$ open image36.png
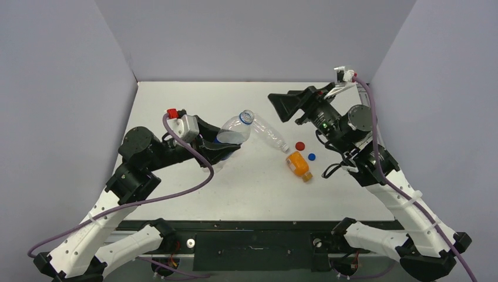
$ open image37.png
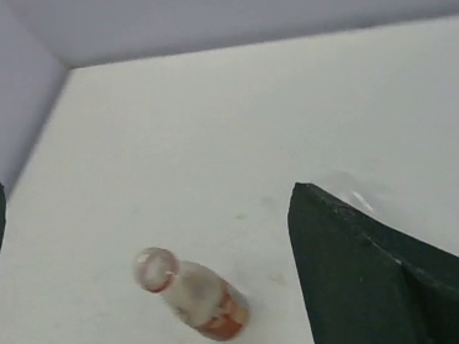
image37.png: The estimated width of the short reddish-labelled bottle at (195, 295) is 53 mm.
